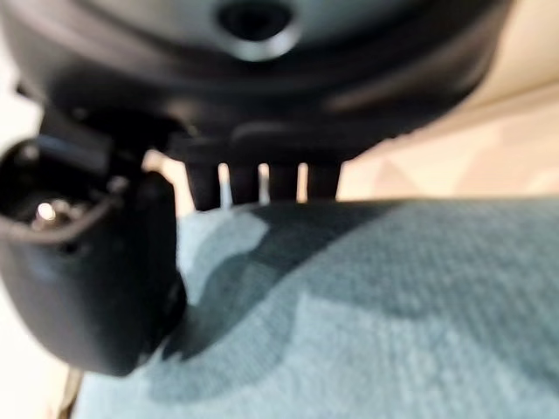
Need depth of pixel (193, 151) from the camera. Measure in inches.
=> around 3.0 in
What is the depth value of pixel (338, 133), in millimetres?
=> around 64 mm
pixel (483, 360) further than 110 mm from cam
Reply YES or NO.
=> NO
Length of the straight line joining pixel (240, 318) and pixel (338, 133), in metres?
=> around 0.061 m
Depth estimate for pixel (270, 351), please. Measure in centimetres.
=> around 7.2 cm
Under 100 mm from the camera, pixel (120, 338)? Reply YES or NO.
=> YES
